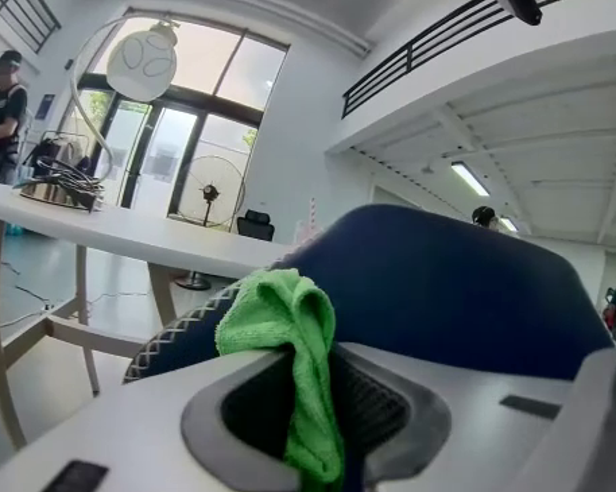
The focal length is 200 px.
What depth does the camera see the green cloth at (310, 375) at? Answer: 8.3 centimetres
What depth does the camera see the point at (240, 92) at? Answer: 289.4 centimetres
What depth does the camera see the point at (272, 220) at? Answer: 314.0 centimetres
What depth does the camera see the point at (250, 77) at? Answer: 291.0 centimetres
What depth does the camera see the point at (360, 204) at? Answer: 376.8 centimetres
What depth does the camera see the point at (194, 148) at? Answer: 274.8 centimetres
